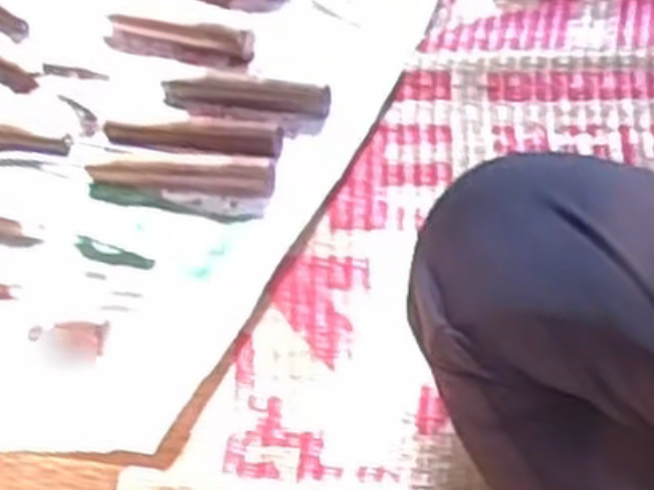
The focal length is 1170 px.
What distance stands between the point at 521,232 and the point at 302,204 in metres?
0.209

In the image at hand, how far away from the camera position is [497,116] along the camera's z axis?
2.241 feet

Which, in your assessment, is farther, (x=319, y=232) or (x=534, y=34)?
(x=534, y=34)

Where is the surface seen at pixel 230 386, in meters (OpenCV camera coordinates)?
(-0.048, 0.072, 0.600)

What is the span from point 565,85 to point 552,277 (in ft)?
0.860

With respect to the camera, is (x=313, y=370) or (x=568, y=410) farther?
(x=313, y=370)

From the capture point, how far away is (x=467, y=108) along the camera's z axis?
2.260ft

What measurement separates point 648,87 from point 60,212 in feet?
1.133

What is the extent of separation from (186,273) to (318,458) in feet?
0.431

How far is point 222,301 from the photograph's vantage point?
0.629 metres

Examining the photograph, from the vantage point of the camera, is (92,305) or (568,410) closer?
(568,410)

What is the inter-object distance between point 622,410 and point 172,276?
282mm

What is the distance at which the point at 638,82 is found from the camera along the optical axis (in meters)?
0.681

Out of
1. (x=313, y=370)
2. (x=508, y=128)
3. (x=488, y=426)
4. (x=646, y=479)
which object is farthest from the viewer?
(x=508, y=128)

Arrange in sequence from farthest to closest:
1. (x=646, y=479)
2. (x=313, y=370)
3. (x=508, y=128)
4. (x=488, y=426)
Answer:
1. (x=508, y=128)
2. (x=313, y=370)
3. (x=488, y=426)
4. (x=646, y=479)

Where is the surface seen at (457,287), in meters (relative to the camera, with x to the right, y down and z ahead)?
(0.054, 0.018, 0.480)

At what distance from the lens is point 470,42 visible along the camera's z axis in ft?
2.356

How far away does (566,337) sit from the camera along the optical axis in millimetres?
448

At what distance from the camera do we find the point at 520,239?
0.477 m

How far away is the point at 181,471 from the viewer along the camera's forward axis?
22.12 inches

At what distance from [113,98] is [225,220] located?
117 millimetres

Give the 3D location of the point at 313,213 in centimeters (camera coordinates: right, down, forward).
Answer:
(-0.7, -1.8, 66.2)

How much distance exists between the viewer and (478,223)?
0.495 m
